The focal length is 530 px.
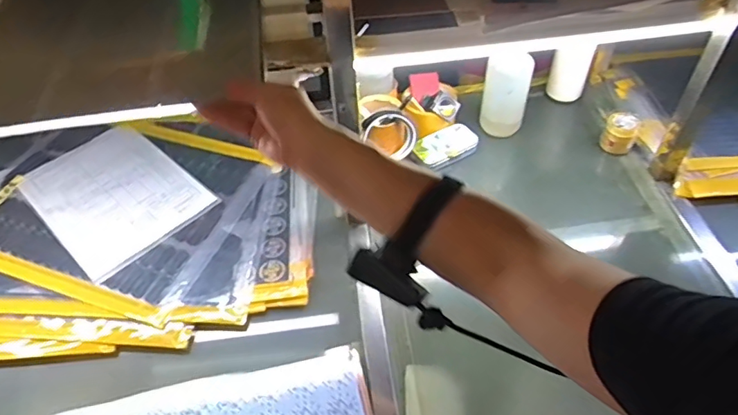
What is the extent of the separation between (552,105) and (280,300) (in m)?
0.636

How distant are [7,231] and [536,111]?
919mm

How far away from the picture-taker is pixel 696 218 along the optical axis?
818 mm

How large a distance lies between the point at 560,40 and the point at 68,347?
77.4 centimetres

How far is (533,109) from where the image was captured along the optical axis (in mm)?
984

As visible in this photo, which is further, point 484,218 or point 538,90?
point 538,90

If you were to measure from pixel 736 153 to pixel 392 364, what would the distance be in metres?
0.692

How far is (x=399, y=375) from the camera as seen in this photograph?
674 millimetres

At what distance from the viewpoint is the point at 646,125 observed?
3.117ft

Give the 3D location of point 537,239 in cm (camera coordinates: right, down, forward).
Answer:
(12.6, 2.4, 39.4)

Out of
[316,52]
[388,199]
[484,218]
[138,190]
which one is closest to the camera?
[484,218]

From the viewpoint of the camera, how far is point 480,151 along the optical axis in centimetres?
96.0

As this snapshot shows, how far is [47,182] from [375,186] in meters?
0.709

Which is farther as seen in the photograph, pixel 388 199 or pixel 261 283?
pixel 261 283

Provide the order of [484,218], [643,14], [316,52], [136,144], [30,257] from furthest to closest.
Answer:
1. [136,144]
2. [30,257]
3. [643,14]
4. [316,52]
5. [484,218]

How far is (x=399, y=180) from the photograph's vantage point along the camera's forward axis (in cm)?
45.4

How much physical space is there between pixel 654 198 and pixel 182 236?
741 mm

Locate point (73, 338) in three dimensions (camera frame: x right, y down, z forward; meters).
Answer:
(-0.392, 0.174, 0.697)

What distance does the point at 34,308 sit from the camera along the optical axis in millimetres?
726

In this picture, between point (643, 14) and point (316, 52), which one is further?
point (643, 14)

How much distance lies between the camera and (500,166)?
972 millimetres

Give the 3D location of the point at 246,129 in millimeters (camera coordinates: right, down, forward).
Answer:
(-118, -75, 507)

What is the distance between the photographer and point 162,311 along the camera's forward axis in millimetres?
724
